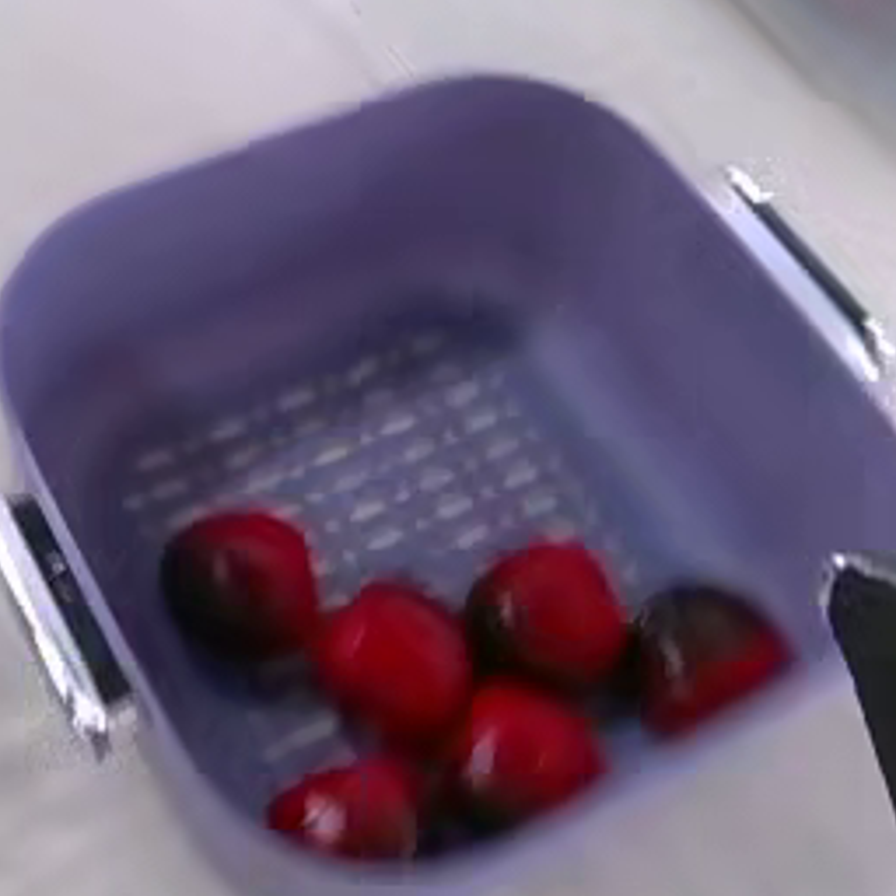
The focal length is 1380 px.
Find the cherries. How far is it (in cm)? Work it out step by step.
Location: (439, 670)
Endpoints: (335, 613), (458, 712)
Size in the image = √((458 - 335)² + (712 - 613)²) = 158 px
Physical size ≈ 3.0 cm
Depth = focal length · physical size / size in the image = 1380 · 3.0 / 158 = 26.2 cm
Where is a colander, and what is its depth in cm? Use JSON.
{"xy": [491, 211], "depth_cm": 31.6}
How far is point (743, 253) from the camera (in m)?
0.271
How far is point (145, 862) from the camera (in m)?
0.258
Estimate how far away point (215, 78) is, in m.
0.356
